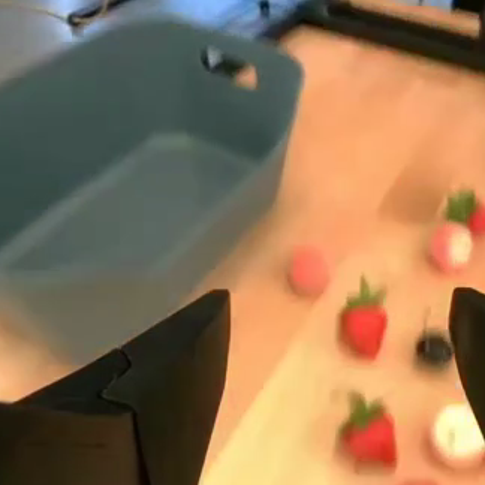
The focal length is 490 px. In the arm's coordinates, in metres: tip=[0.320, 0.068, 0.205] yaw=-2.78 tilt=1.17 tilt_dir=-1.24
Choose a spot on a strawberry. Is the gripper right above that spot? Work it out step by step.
Strawberry: pixel (363, 322)
Going straight down, the gripper lands: below the image
Offset right in the image ≈ 0.051 m
Offset up in the image ≈ 0.132 m
Image right, in the arm's axes = (cos(yaw), sin(yaw)) = (cos(-2.78), sin(-2.78)) = (-0.935, -0.354)
Image up, in the arm's axes = (-sin(yaw), cos(yaw)) = (0.354, -0.935)
Move = offset right · image right + offset up · image up = 0.051 · (-0.935, -0.354) + 0.132 · (0.354, -0.935) = (-0.001, -0.141) m
New position = tip + move = (0.320, 0.068) + (-0.001, -0.141) = (0.319, -0.073) m
Distance to move = √((-0.001)² + (-0.141)²) = 0.141 m
Lined up (within 0.02 m)? 0.141 ≥ 0.02, so no
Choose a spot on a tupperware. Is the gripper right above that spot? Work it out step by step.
Tupperware: pixel (95, 183)
Going straight down, the gripper lands: below the image
Offset right in the image ≈ -0.177 m
Offset up in the image ≈ 0.288 m
Image right, in the arm's axes = (cos(yaw), sin(yaw)) = (cos(-2.78), sin(-2.78)) = (-0.935, -0.354)
Image up, in the arm's axes = (-sin(yaw), cos(yaw)) = (0.354, -0.935)
Move = offset right · image right + offset up · image up = -0.177 · (-0.935, -0.354) + 0.288 · (0.354, -0.935) = (0.267, -0.207) m
New position = tip + move = (0.320, 0.068) + (0.267, -0.207) = (0.587, -0.139) m
Distance to move = √(0.267² + (-0.207)²) = 0.338 m
Lined up (within 0.02 m)? 0.338 ≥ 0.02, so no
